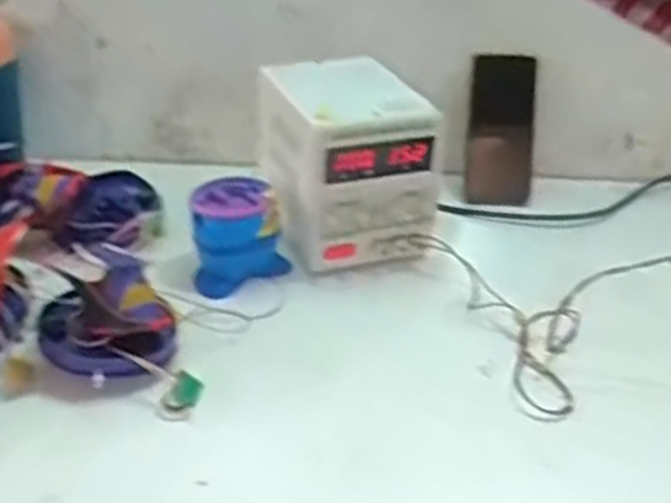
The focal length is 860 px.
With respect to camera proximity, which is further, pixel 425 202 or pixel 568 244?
pixel 568 244

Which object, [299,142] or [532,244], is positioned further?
[532,244]

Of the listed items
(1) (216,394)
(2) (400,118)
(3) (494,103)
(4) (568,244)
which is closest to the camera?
(1) (216,394)

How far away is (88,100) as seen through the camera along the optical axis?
3.181 feet

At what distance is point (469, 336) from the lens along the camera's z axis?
743 millimetres

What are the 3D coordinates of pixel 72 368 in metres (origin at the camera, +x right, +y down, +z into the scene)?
(-0.199, 0.088, 0.650)

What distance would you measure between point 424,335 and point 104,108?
468 mm

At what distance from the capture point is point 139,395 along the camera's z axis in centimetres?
64.0

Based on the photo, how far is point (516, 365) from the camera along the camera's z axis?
70.9 cm

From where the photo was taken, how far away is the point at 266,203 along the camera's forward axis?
782 millimetres

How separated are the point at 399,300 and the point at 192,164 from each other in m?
0.338

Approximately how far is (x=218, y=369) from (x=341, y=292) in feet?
0.467

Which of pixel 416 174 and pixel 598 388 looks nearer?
pixel 598 388

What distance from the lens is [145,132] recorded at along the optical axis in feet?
3.242

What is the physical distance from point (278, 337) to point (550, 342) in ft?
0.754

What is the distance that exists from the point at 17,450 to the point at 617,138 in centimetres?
70.7

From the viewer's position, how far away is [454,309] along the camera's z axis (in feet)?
2.512

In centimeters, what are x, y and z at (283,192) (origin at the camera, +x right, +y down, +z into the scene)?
(-5.1, -5.8, 85.0)

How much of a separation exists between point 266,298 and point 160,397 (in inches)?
5.85

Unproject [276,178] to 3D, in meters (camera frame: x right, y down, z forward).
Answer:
(-0.059, -0.072, 0.863)

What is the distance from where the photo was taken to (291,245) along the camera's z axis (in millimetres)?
867

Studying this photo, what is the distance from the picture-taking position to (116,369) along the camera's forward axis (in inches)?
25.21

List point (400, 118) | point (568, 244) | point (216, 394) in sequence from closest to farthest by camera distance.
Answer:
point (216, 394) < point (400, 118) < point (568, 244)
